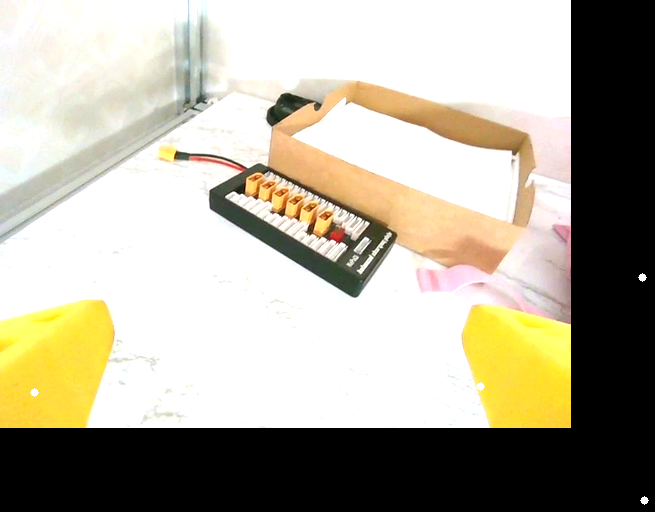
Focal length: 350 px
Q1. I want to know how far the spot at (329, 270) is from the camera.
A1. 9.7 inches.

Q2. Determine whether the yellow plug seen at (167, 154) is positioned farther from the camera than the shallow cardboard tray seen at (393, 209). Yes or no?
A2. Yes.

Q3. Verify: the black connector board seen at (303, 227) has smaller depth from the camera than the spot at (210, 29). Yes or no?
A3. Yes.

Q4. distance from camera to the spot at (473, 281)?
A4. 10.2 inches.

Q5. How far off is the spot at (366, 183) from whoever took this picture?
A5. 11.0 inches.

